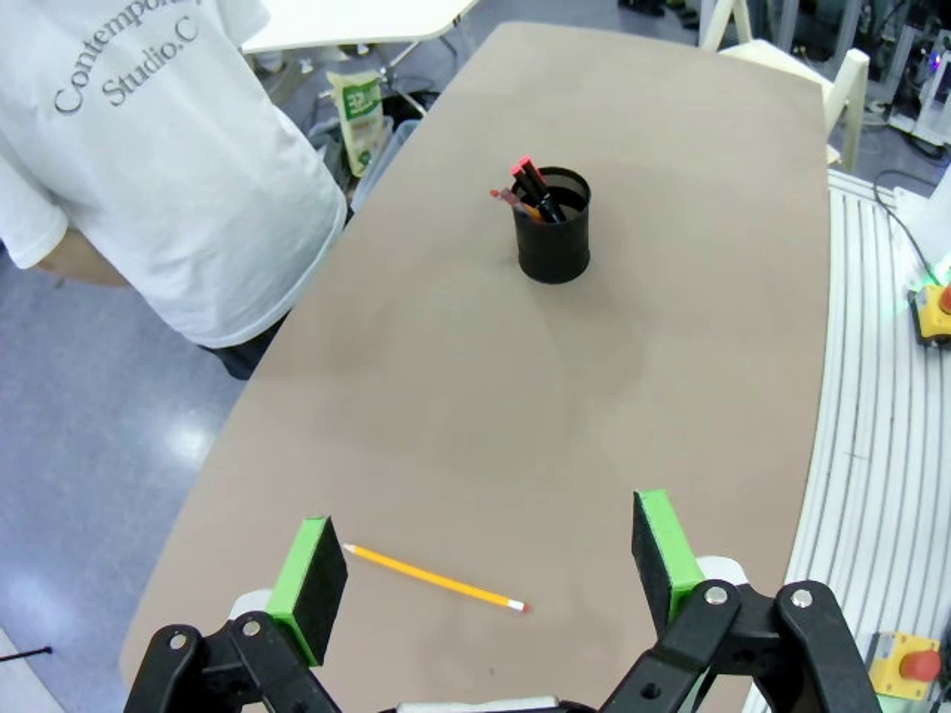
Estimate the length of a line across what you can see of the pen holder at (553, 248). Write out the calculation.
Actual size ≈ 7.3 cm
Edges: (516, 224), (587, 225)
Size in pixels = √((587 - 516)² + (225 - 224)²) = 71 px
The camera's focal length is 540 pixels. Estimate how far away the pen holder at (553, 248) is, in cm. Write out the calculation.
Depth = focal length × actual size / size in pixels = 540 × 7.3 / 71 = 55.5 cm
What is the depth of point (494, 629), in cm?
43.7
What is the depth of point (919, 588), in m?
0.47
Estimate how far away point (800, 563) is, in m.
0.52
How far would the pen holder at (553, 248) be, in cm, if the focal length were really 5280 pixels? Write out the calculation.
Depth = focal length × actual size / size in pixels = 5280 × 7.3 / 71 = 542.9 cm
